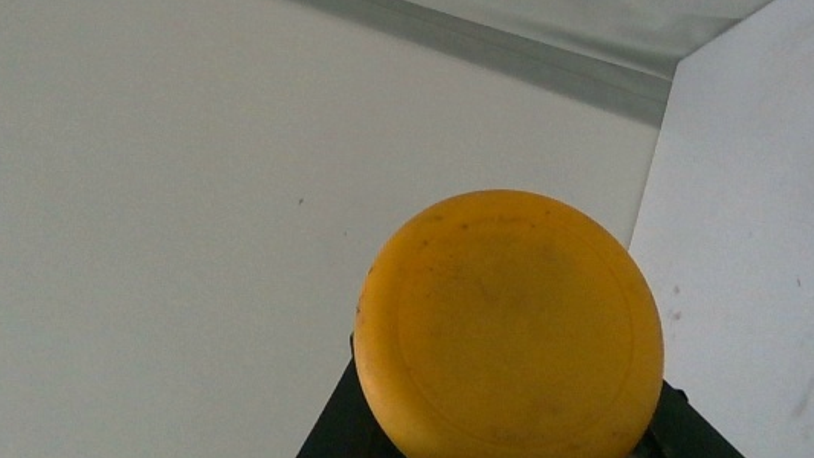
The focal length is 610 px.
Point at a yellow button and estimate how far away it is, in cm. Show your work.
Pixel: (507, 332)
Endpoints: (355, 345), (660, 345)
Size in pixels = 660 - 355 = 305 px
Real size: about 3.5 cm
Distance = focal length * real size / size in pixels = 610 * 3.5 / 305 = 7.0 cm
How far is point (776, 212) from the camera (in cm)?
51.5
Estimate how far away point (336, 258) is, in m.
0.773
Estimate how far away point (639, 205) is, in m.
0.801
